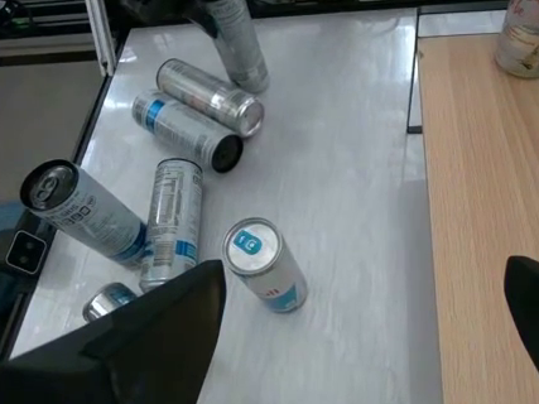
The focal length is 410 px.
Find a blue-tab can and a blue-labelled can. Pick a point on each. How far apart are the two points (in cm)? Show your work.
Blue-tab can: at (258, 256), depth ≈ 33.7 cm
Blue-labelled can: at (65, 196), depth ≈ 35.9 cm
Difference in the image plane ≈ 18.2 cm
Depth difference = 35.9 − 33.7 = 2.2 cm
Straight-line distance = √(difference in the image plane² + depth difference²) = √(18.2² + 2.2²) = 18.3 cm
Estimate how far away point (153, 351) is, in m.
0.070
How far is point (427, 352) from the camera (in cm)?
41.3
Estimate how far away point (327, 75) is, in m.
0.601
